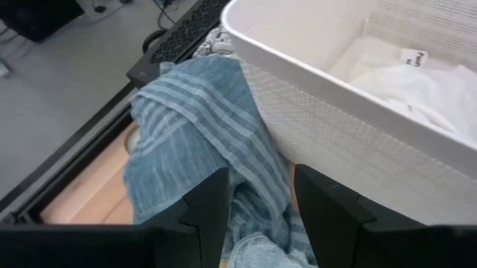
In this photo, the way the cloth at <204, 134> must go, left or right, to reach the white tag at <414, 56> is right.
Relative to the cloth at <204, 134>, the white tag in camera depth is farther.
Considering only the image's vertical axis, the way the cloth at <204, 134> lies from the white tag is down.
